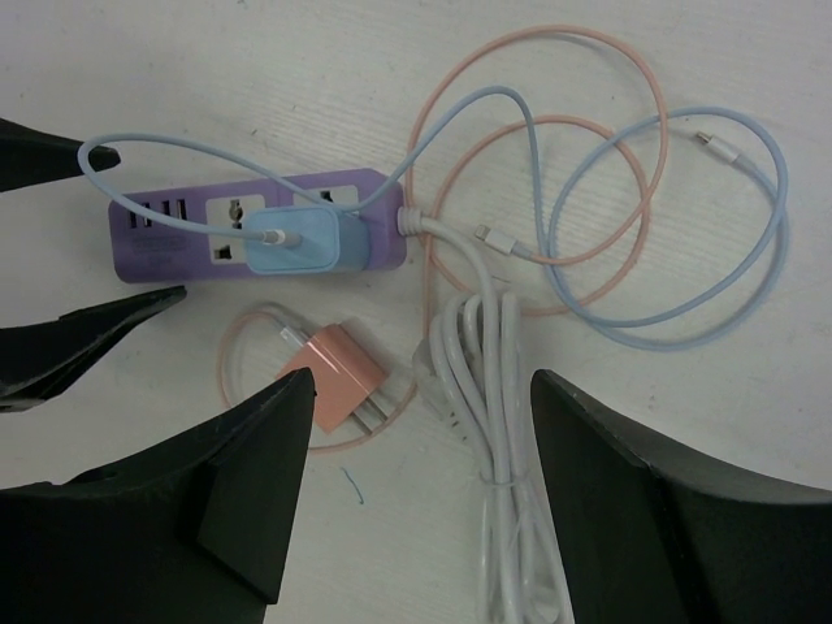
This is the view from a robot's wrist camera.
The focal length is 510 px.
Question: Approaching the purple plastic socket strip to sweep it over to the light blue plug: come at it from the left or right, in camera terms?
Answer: left

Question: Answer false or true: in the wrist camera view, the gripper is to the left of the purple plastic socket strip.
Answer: false

